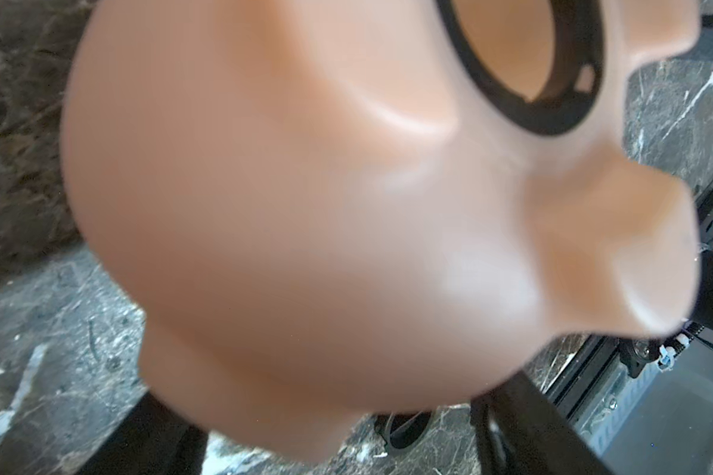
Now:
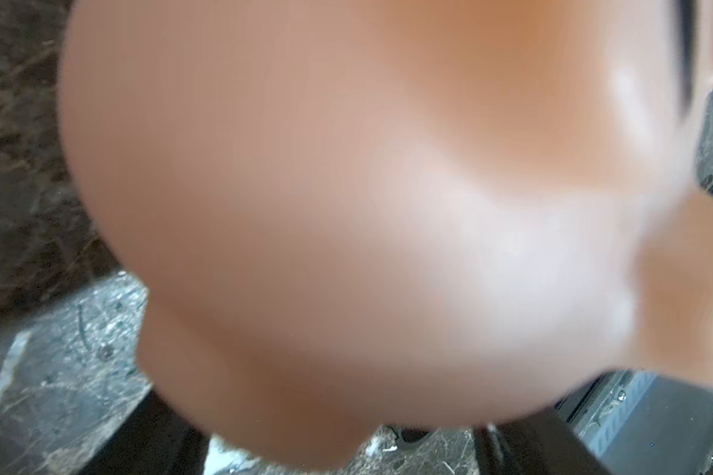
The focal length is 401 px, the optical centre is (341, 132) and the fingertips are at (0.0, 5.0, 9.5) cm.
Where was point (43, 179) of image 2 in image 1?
[59, 210]
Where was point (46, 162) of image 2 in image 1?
[62, 195]
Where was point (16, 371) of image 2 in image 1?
[34, 380]
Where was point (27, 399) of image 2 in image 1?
[43, 406]
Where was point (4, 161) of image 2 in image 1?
[26, 195]
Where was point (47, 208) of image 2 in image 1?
[62, 235]
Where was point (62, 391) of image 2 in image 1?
[74, 399]
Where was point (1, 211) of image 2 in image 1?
[23, 239]
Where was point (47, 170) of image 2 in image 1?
[63, 202]
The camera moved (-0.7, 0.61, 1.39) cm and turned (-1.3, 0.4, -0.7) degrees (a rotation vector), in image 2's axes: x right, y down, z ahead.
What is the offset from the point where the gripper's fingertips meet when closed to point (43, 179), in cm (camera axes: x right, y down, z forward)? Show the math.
Match in image 1: (59, 210)
Lens distortion: small, but non-square pixels can throw off triangulation
Depth: about 9.9 cm
Right of the camera = (x - centre x) * depth / focal length = (43 - 341) * 9.9 / 401 = -7.4 cm
Down from the camera = (y - centre y) * depth / focal length = (179 - 132) * 9.9 / 401 = 1.2 cm
From the fingertips = (right, down, depth) - fingertips = (-7.4, 1.2, 9.9) - (0.0, 5.0, 9.5) = (-7.4, -3.8, 0.4) cm
Would the fingertips close on that exact spot? no
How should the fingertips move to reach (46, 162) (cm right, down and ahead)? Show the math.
Match in image 1: (62, 195)
Lens distortion: small, but non-square pixels can throw off triangulation
Depth: about 9.9 cm
Right of the camera = (x - centre x) * depth / focal length = (46 - 341) * 9.9 / 401 = -7.3 cm
Down from the camera = (y - centre y) * depth / focal length = (162 - 132) * 9.9 / 401 = 0.7 cm
From the fingertips = (right, down, depth) - fingertips = (-7.3, 0.7, 9.9) - (0.0, 5.0, 9.5) = (-7.3, -4.3, 0.4) cm
Would the fingertips close on that exact spot? no
